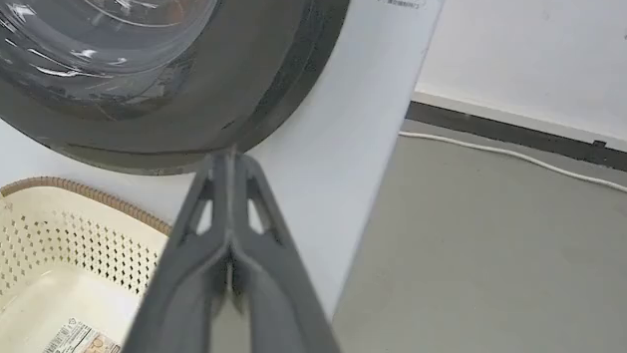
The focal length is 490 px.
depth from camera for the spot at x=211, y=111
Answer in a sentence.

The estimated depth of the spot at x=211, y=111 from the camera is 40.7 centimetres.

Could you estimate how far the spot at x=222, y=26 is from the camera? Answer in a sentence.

The spot at x=222, y=26 has a depth from the camera of 36.7 centimetres.

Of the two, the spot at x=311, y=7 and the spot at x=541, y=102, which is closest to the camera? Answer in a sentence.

Of the spot at x=311, y=7 and the spot at x=541, y=102, the one in front from the camera's view is the spot at x=311, y=7.

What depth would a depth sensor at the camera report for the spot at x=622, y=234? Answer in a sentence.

The range from the camera to the spot at x=622, y=234 is 89.6 centimetres.

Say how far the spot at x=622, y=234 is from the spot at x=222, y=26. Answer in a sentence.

The spot at x=622, y=234 and the spot at x=222, y=26 are 79.9 centimetres apart.

